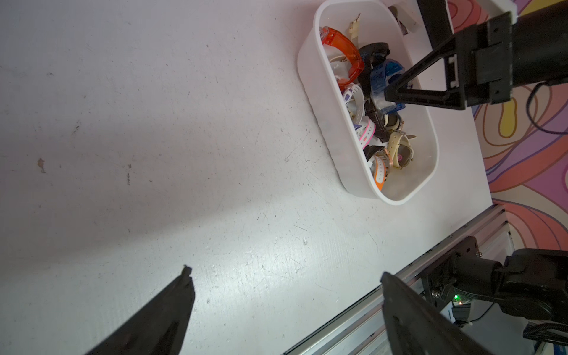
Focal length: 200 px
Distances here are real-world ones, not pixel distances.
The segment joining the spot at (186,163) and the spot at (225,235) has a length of 0.081 meters.
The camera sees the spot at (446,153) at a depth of 0.432 meters.
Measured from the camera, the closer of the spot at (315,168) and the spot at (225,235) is the spot at (225,235).
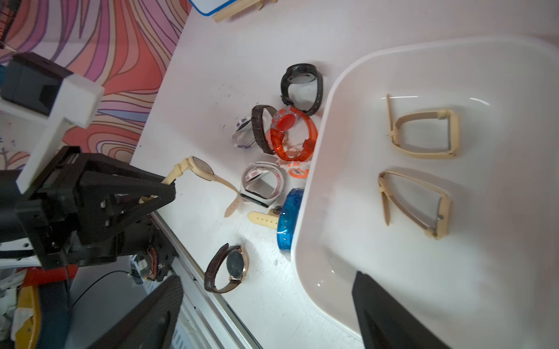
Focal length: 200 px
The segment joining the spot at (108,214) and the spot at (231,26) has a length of 0.444 meters.
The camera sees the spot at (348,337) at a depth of 0.221 meters.
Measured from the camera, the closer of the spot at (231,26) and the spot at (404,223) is the spot at (404,223).
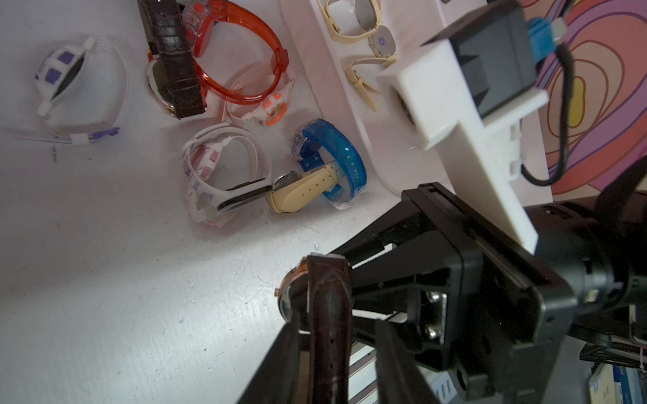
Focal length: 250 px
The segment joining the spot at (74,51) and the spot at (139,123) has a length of 0.048 meters.
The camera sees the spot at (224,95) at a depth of 0.194 meters.
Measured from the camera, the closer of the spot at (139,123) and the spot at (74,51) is the spot at (74,51).
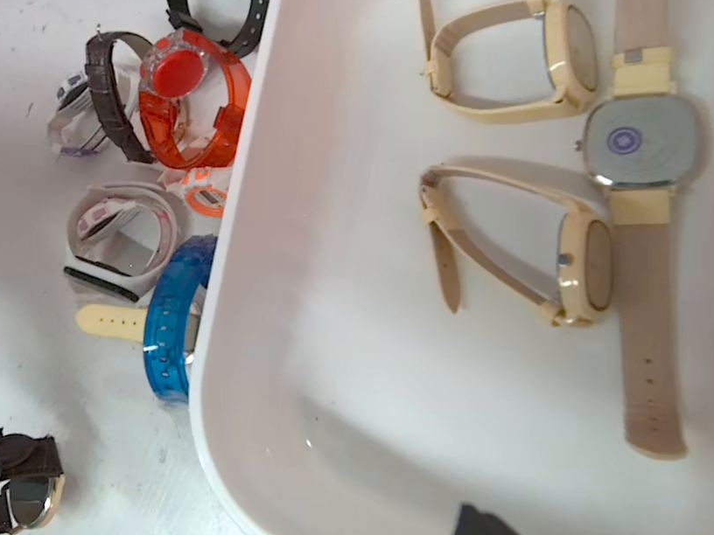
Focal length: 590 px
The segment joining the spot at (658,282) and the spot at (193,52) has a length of 0.222 meters.
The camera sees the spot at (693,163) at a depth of 0.247 meters.
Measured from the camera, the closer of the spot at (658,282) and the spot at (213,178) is the spot at (658,282).
